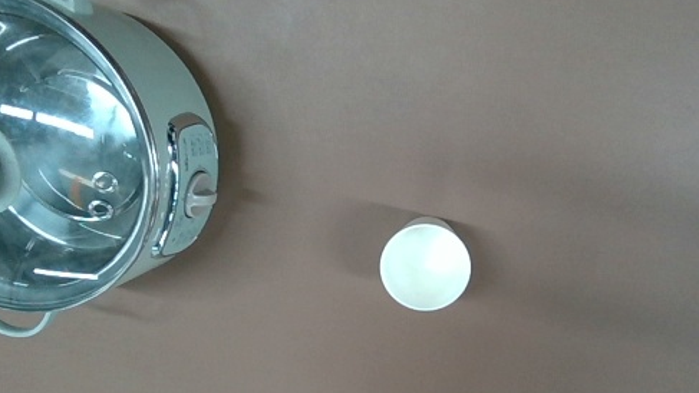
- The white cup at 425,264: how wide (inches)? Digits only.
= 3
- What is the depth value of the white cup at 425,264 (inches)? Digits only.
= 19
